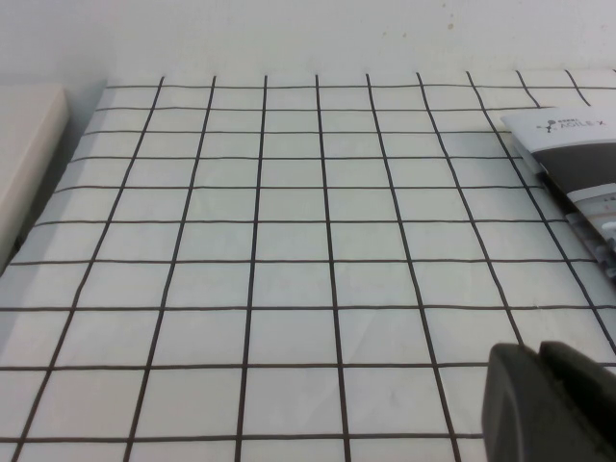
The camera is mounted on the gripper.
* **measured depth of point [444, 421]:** 276 mm
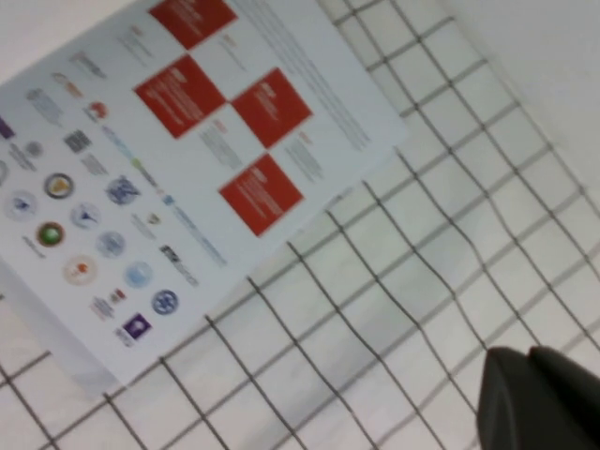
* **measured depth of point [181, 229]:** 397 mm
